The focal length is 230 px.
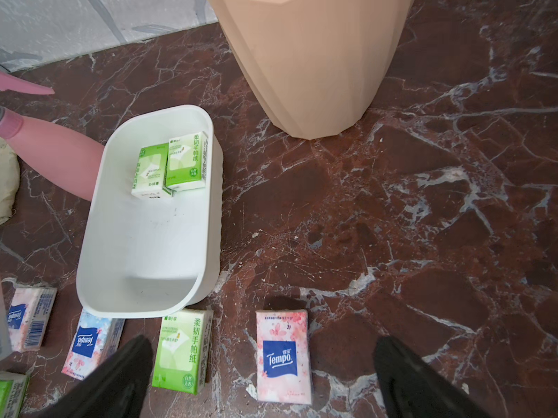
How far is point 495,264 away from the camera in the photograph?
0.25 m

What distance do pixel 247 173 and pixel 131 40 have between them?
0.47m

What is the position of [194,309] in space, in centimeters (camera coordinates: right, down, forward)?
(-10.6, 11.6, 28.5)

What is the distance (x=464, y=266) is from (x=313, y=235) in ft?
0.51

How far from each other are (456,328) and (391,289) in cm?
6.2

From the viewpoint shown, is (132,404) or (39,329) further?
(39,329)

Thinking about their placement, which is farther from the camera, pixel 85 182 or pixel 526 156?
pixel 85 182

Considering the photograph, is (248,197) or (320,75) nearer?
(320,75)

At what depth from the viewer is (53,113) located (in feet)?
1.52

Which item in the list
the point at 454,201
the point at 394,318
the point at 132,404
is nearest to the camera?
the point at 132,404

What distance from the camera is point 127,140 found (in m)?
0.33

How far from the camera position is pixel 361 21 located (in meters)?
0.17

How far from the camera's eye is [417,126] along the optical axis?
309mm

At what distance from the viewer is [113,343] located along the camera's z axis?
10.95 inches

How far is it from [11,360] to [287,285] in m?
0.41

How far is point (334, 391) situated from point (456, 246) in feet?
0.61

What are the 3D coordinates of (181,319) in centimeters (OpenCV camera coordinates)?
(-10.9, 11.6, 25.4)

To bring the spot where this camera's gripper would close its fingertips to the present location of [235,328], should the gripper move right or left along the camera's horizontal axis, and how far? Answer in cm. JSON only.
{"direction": "left", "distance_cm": 4.6}

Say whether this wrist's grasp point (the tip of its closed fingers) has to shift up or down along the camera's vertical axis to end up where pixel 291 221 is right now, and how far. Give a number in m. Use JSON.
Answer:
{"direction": "up", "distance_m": 0.036}

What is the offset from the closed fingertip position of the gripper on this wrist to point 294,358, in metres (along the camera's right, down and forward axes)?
(0.020, 0.082, 0.131)

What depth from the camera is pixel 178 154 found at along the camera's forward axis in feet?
1.06

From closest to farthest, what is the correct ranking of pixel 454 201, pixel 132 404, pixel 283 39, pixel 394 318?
1. pixel 132 404
2. pixel 283 39
3. pixel 394 318
4. pixel 454 201

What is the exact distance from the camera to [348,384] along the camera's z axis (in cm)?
23.7

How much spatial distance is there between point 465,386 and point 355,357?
0.306 ft

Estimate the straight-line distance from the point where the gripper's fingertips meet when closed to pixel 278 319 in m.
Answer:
0.15

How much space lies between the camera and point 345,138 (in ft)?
1.06

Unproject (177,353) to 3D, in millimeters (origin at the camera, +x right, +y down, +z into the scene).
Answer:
(-109, 144, 244)
